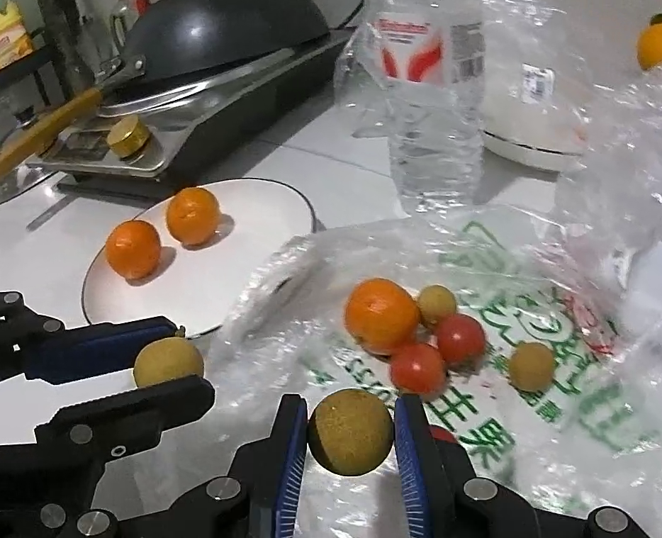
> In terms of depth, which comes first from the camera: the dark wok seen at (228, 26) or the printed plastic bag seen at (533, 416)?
the printed plastic bag
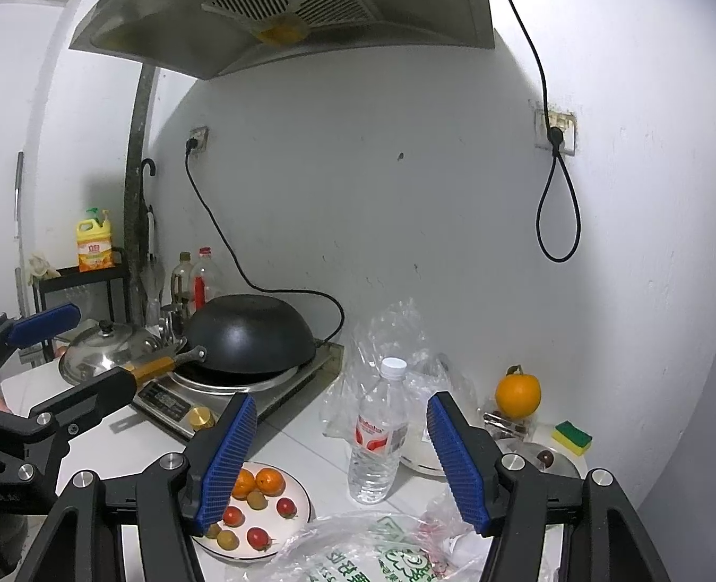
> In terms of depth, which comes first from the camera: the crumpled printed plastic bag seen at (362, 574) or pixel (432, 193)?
the crumpled printed plastic bag seen at (362, 574)
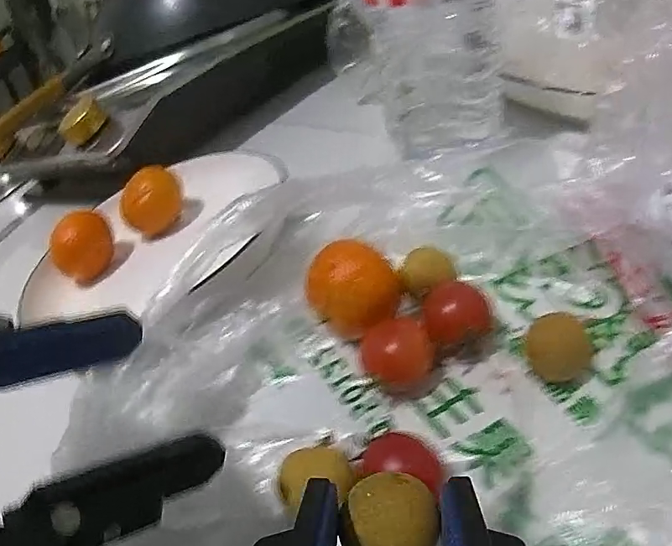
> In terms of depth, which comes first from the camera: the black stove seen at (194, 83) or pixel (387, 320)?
pixel (387, 320)
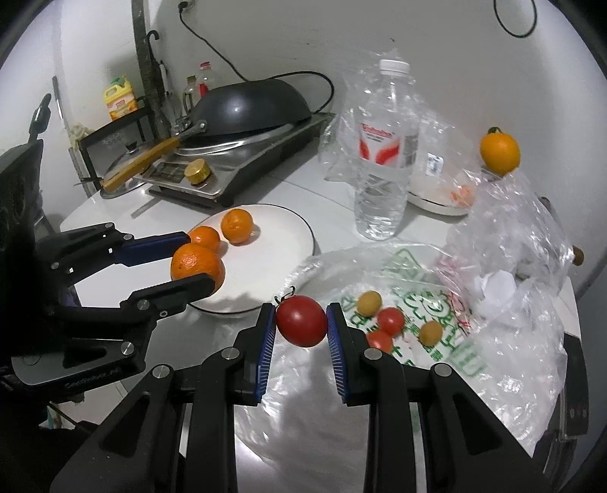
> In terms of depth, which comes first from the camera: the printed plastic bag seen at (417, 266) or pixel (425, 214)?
the printed plastic bag seen at (417, 266)
